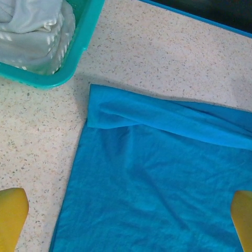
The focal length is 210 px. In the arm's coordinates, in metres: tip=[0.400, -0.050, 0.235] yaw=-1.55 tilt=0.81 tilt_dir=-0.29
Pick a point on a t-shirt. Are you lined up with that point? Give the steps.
T-shirt: pixel (178, 173)
Going straight down, the gripper lands at: (83, 191)
Gap right in the picture ≈ 0.154 m
Gap up in the picture ≈ 0.028 m
Picture right, in the arm's axes = (cos(yaw), sin(yaw)) = (cos(-1.55), sin(-1.55)) = (0.021, -1.000)
Picture up, in the arm's axes = (-sin(yaw), cos(yaw)) = (1.000, 0.021)
Move = gap right × picture right + gap up × picture up = 0.154 × (0.021, -1.000) + 0.028 × (1.000, 0.021) = (0.031, -0.153) m
Target = tip + move = (0.400, -0.050) + (0.031, -0.153) = (0.431, -0.203) m
Distance to move = √(0.031² + (-0.153)²) = 0.156 m
Lined up (within 0.02 m)? 0.156 ≥ 0.02, so no
